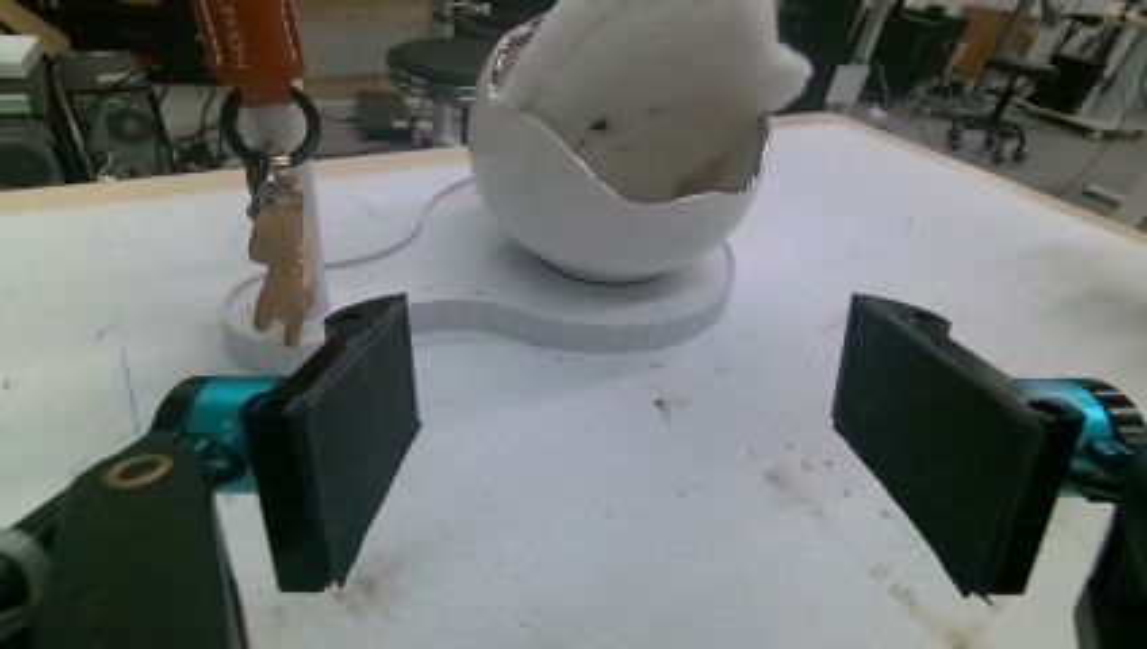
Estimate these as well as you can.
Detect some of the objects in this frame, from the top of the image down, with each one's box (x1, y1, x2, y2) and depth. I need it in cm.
white plush toy: [498, 0, 812, 203], 24.6 cm
orange key tag: [192, 0, 306, 108], 17.4 cm
black office chair: [387, 0, 557, 143], 104.4 cm
white ceramic bowl: [468, 22, 768, 284], 23.5 cm
black stool: [387, 38, 495, 143], 104.4 cm
computer tower: [60, 51, 173, 178], 126.6 cm
black stool: [947, 57, 1058, 165], 316.9 cm
computer tower: [0, 59, 89, 189], 107.9 cm
wooden keychain: [249, 154, 314, 346], 19.9 cm
white stand: [222, 176, 733, 376], 27.7 cm

